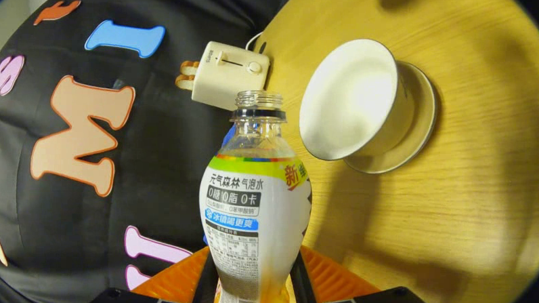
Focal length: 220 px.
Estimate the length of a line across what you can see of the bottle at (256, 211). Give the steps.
Actual span ≈ 5.0 cm
Endpoints: (200, 211), (309, 211)
Span in pixels = 309 − 200 = 109 px
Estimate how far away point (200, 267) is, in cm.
10.6
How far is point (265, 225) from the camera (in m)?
0.085
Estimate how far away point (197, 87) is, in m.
0.435
